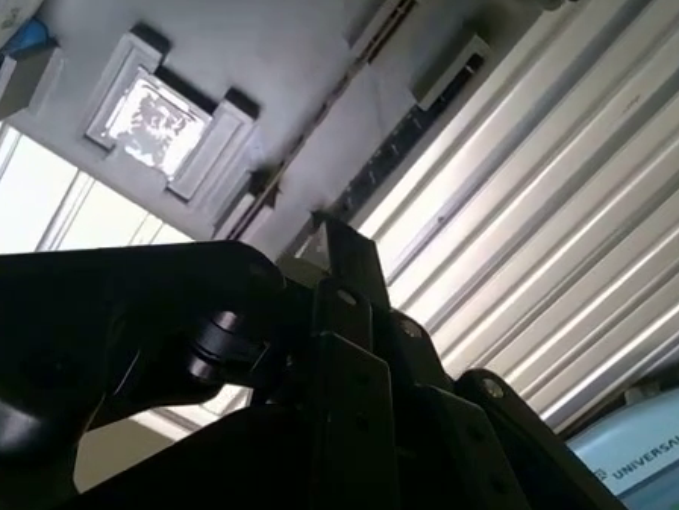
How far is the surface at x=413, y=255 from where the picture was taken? Roughly 12.5 inches.
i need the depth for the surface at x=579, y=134 Roughly 11.4 inches.
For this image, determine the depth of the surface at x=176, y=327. Roughly 4.0 inches.
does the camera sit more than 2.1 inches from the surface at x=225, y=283 Yes.
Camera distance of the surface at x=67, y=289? Roughly 3.3 inches.
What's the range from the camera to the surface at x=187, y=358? Roughly 4.1 inches.
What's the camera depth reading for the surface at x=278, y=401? Roughly 4.0 inches.
